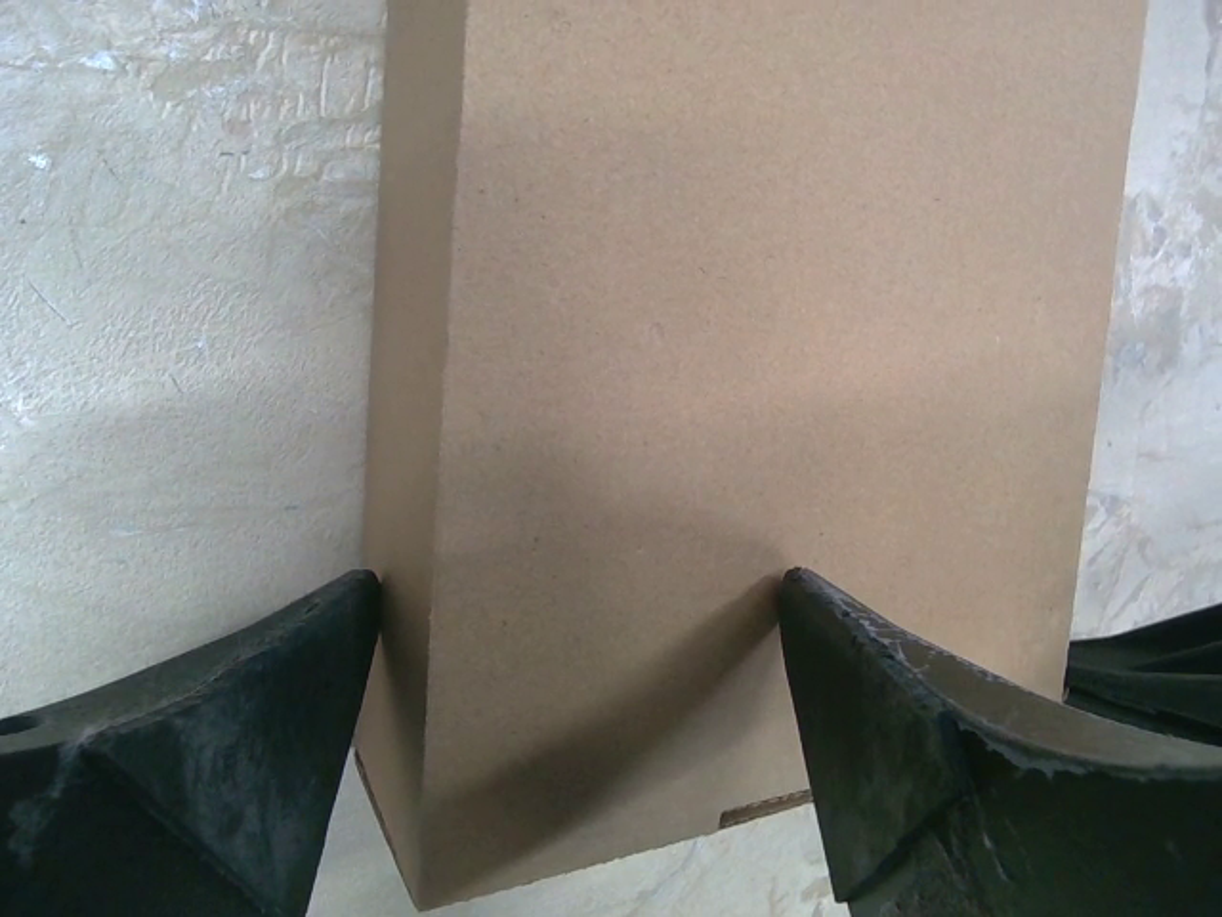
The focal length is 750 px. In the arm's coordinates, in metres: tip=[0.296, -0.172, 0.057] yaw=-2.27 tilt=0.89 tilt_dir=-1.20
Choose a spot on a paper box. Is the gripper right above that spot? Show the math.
Paper box: at (745, 277)
Where the gripper would land: (579, 589)
Error right in the picture ≈ 0.023 m
Error up in the picture ≈ 0.060 m
Picture right, in the arm's axes = (cos(yaw), sin(yaw)) = (cos(-2.27), sin(-2.27)) = (-0.644, -0.765)
Picture up, in the arm's axes = (-sin(yaw), cos(yaw)) = (0.765, -0.644)
Move = error right × picture right + error up × picture up = 0.023 × (-0.644, -0.765) + 0.060 × (0.765, -0.644) = (0.031, -0.056) m
Goal = tip + move = (0.296, -0.172) + (0.031, -0.056) = (0.327, -0.228) m
Distance to move = √(0.031² + (-0.056)²) = 0.064 m
Lined up (within 0.02 m)? 0.064 ≥ 0.02, so no
